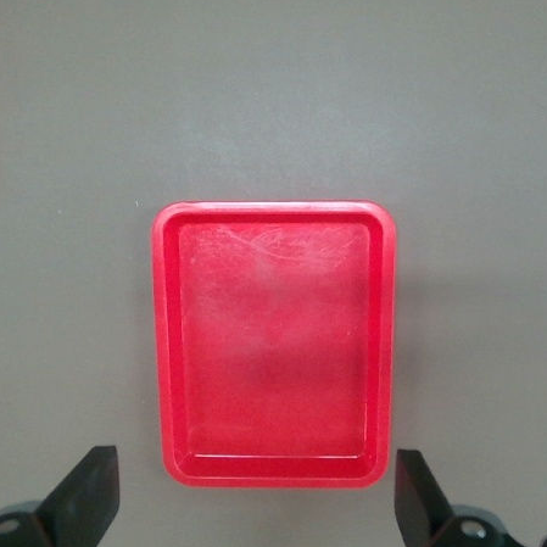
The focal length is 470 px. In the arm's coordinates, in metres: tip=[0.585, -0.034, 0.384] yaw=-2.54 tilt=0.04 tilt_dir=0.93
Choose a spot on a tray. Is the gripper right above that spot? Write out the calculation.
Tray: pixel (274, 291)
Going straight down, the gripper lands at: (292, 296)
Error right in the image ≈ -0.020 m
Error up in the image ≈ 0.006 m
Image right, in the arm's axes = (cos(yaw), sin(yaw)) = (cos(-2.54), sin(-2.54)) = (-0.824, -0.566)
Image up, in the arm's axes = (-sin(yaw), cos(yaw)) = (0.566, -0.824)
Move = error right * image right + error up * image up = -0.020 * (-0.824, -0.566) + 0.006 * (0.566, -0.824) = (0.020, 0.006) m
Goal = tip + move = (0.585, -0.034) + (0.020, 0.006) = (0.605, -0.028) m
Distance to move = sqrt(0.020^2 + 0.006^2) = 0.021 m
Lined up (within 0.02 m)? 0.021 >= 0.02, so no
